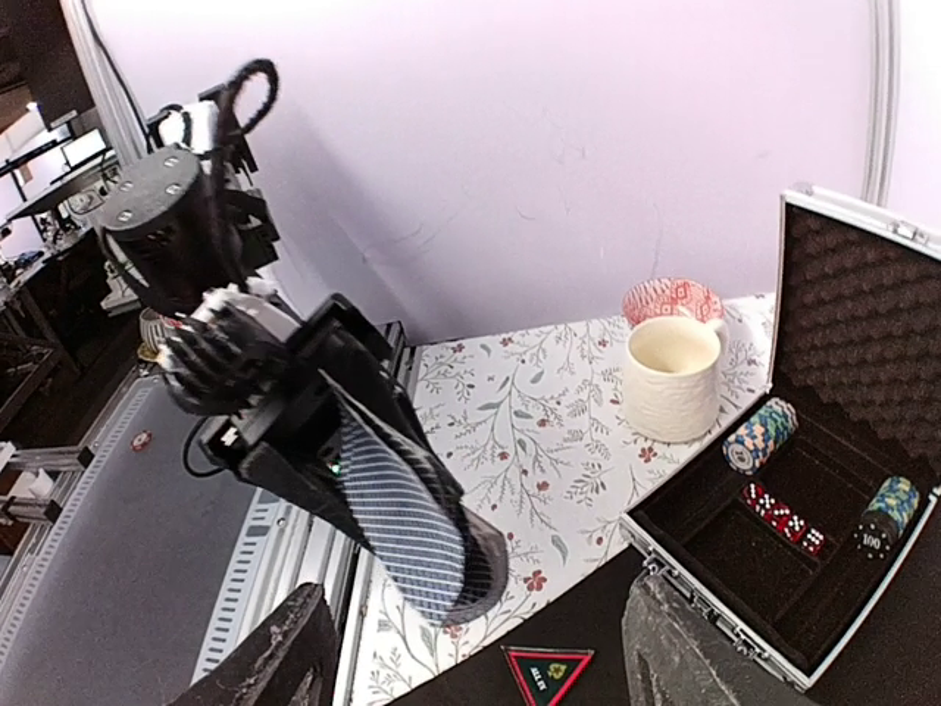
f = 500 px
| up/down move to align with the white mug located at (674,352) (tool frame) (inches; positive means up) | -4.4 |
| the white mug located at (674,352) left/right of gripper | right |
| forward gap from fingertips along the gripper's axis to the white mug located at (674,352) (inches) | 14.1 |
